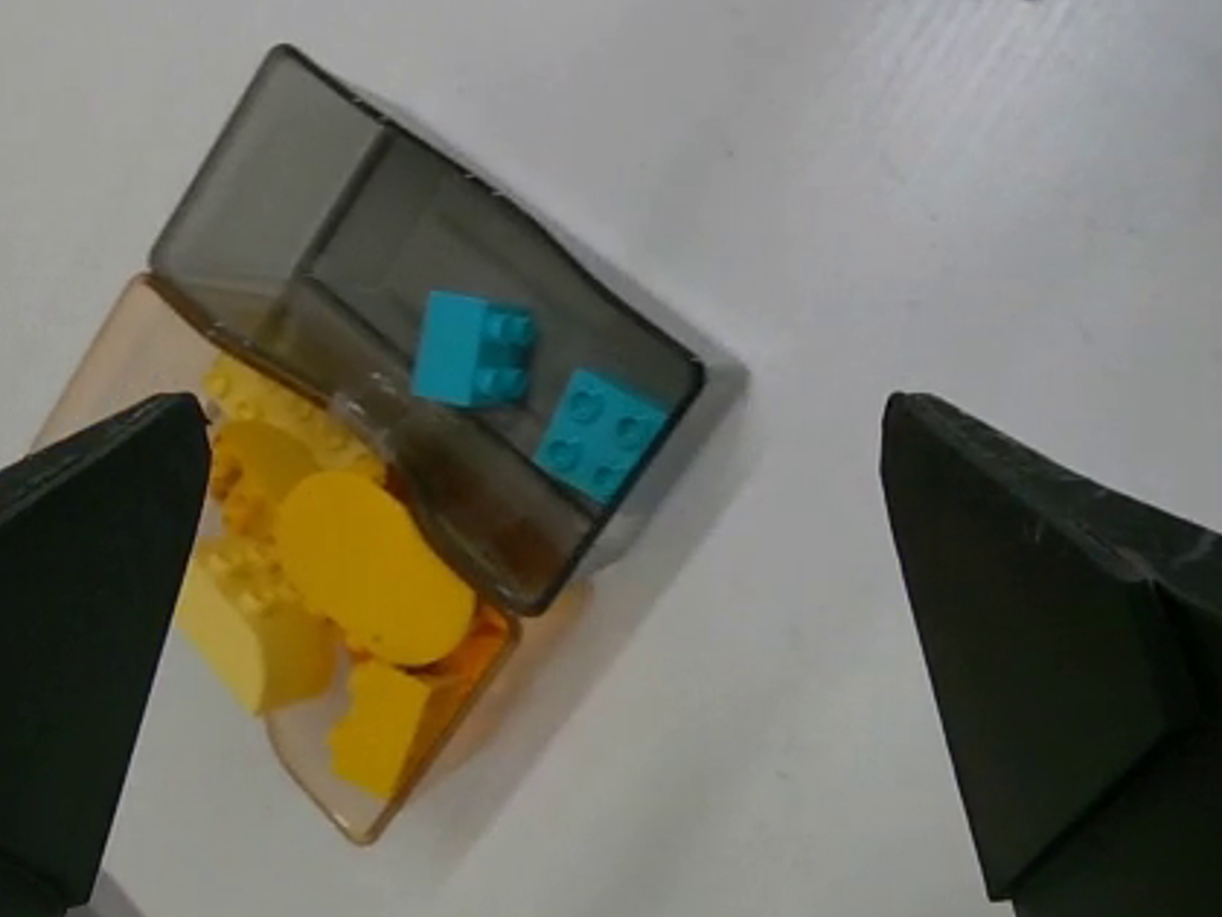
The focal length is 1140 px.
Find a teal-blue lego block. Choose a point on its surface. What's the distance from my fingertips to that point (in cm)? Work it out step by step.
Where the fingertips would meet: pixel (533, 419), depth: about 14.9 cm
Teal-blue lego block: pixel (475, 339), depth: about 33.1 cm
Forward = object depth - fingertip depth = 33.1 - 14.9 = 18.2 cm
Right of the fingertips: about -2.4 cm
Down from the fingertips: about -0.4 cm
Distance = sqrt(forward^2 + right^2 + down^2) = sqrt(18.2^2 + (-2.4)^2 + (-0.4)^2) = 18.4 cm
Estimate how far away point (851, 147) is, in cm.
32.8
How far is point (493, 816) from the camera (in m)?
0.357
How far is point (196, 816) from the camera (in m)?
0.399
